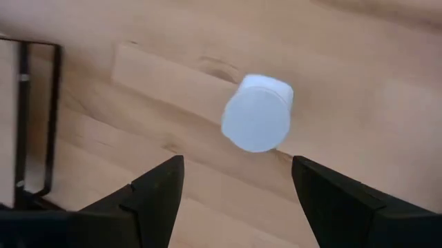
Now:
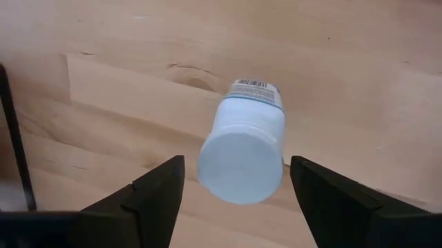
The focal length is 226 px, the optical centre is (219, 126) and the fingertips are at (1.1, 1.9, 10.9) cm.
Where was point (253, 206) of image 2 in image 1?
[256, 191]
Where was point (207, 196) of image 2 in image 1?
[214, 178]
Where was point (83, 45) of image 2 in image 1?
[133, 36]
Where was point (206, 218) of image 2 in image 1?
[210, 203]
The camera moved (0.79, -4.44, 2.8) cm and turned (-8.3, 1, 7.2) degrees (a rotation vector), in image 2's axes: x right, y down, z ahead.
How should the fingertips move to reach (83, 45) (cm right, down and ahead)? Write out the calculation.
In image 1: (133, 36)
Lens distortion: small
With the camera's turn undone = (133, 36) rotated by (8.3, -1, -7.2) degrees = (109, 8)
Shift in y = 8 - 45 = -37 px
Pixels from centre = 8 - 126 = -118 px
Depth = (focal length * move down - pixels from centre * move ahead) / shift = (226 * (-4.44) - (-118) * 2.8) / (-37) = (-1003.44 - (-330.4)) / (-37) = -673.04 / (-37) = 18.2 cm
Right of the camera ≈ -11.1 cm
Down from the camera ≈ -6.6 cm
From the fingertips = (right, down, depth) - fingertips = (-11.1, -6.6, 18.2) - (1.1, 1.9, 10.9) = (-12.2, -8.5, 7.3) cm
Would the fingertips close on that exact spot? no
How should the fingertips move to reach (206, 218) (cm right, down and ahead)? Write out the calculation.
In image 1: (210, 203)
Lens distortion: small
With the camera's turn undone = (210, 203) rotated by (8.3, -1, -7.2) degrees = (214, 169)
Shift in y = 169 - 218 = -49 px
Pixels from centre = 169 - 126 = 43 px
Depth = (focal length * move down - pixels from centre * move ahead) / shift = (226 * (-4.44) - 43 * 2.8) / (-49) = (-1003.44 - 120.4) / (-49) = -1123.84 / (-49) = 22.9 cm
Right of the camera = (x - centre x) * depth / focal length = (206 - 219) * 22.9 / 226 = -1.3 cm
Down from the camera = (y - centre y) * depth / focal length = (218 - 126) * 22.9 / 226 = 9.3 cm
From the fingertips = (right, down, depth) - fingertips = (-1.3, 9.3, 22.9) - (1.1, 1.9, 10.9) = (-2.4, 7.4, 12.0) cm
Would the fingertips close on that exact spot? no
